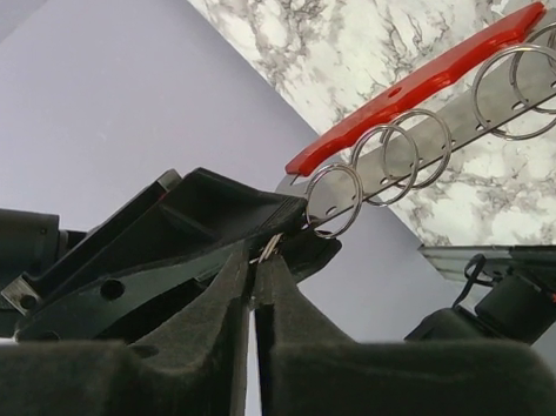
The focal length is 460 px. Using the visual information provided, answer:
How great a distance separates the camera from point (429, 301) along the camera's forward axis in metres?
0.758

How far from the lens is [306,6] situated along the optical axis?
42.6 centimetres

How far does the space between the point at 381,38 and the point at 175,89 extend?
0.487 m

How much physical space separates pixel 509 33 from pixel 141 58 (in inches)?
28.40

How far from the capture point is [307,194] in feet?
0.527

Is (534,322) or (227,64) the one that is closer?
(534,322)

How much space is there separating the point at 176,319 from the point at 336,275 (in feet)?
2.240

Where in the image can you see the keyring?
(447,134)

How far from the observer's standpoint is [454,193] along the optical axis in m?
0.477

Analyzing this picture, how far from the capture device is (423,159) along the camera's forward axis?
0.136 metres

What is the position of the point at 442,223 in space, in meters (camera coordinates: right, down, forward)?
(0.207, 0.020, 0.580)

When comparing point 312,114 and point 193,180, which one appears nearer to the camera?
point 193,180

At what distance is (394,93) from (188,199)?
0.326ft

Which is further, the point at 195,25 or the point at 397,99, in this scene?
the point at 195,25

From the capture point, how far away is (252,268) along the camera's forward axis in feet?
0.419

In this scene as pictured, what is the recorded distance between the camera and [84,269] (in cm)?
18.9

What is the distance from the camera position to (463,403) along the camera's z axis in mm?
32

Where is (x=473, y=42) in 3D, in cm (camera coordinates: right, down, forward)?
(7.3, -6.2, 17.2)
